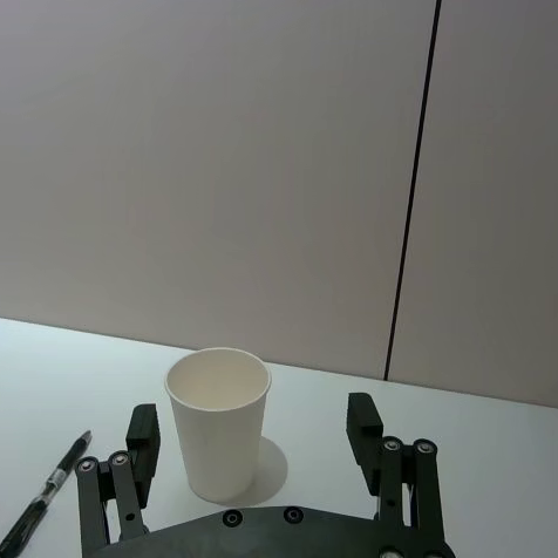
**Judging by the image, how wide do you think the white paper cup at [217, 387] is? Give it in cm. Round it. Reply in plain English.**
The white paper cup at [217, 387] is roughly 7 centimetres across.

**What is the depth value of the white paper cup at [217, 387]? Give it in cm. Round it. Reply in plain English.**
The estimated depth of the white paper cup at [217, 387] from the camera is 44 centimetres.

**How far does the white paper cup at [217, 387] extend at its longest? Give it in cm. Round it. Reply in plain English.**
The real-world length of the white paper cup at [217, 387] comes to approximately 13 centimetres.

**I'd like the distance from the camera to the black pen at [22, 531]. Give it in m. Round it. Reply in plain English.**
The camera is separated from the black pen at [22, 531] by 0.38 metres.

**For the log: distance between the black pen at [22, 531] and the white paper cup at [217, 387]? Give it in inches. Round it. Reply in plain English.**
The straight-line distance between the black pen at [22, 531] and the white paper cup at [217, 387] is 8 inches.

